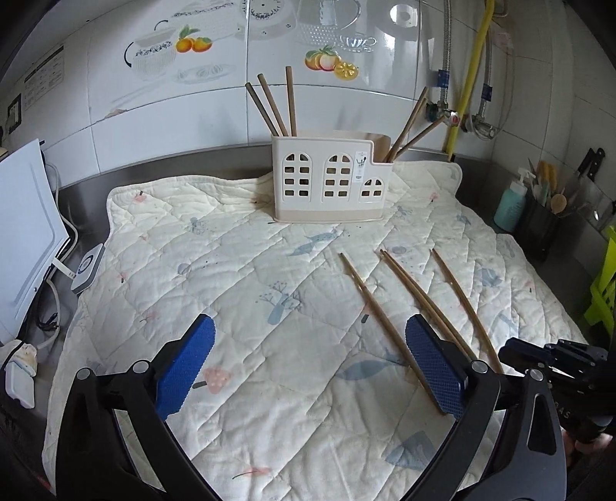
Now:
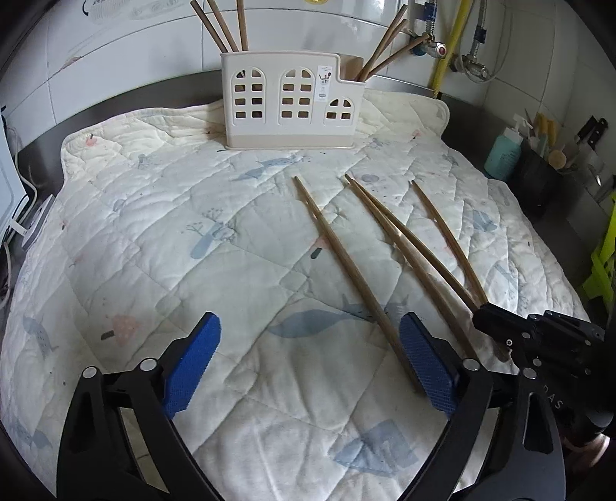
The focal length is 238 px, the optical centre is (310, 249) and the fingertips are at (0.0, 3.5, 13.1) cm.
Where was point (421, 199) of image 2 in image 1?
[440, 265]
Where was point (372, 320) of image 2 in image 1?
[406, 365]
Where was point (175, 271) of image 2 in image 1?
[256, 334]
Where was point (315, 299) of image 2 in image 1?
[367, 352]
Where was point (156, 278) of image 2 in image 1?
[240, 339]
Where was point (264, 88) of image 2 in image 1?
[310, 171]
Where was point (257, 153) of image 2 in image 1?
[304, 227]
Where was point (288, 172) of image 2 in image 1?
[334, 247]
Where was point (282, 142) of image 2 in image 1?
[324, 216]
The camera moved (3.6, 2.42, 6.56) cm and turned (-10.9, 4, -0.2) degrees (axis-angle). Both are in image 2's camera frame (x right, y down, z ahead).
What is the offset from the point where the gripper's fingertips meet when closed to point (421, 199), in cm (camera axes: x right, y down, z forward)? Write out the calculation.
In image 1: (440, 265)
Lens distortion: too large to triangulate
Depth ≈ 26.0 cm
Right of the camera ≈ 13.4 cm
Down from the camera ≈ -5.9 cm
Offset = (right, down, depth) - fingertips = (13.4, -5.9, 26.0) - (0.0, 3.5, 13.1) = (13.4, -9.4, 12.9) cm
Would closing now pinch that exact spot? no
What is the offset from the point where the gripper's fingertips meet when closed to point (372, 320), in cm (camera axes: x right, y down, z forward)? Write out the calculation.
In image 1: (406, 365)
Lens distortion: too large to triangulate
Depth ≈ 15.5 cm
Right of the camera ≈ 4.3 cm
Down from the camera ≈ 4.9 cm
Offset = (right, down, depth) - fingertips = (4.3, 4.9, 15.5) - (0.0, 3.5, 13.1) = (4.3, 1.4, 2.4) cm
Would closing now pinch that exact spot? no
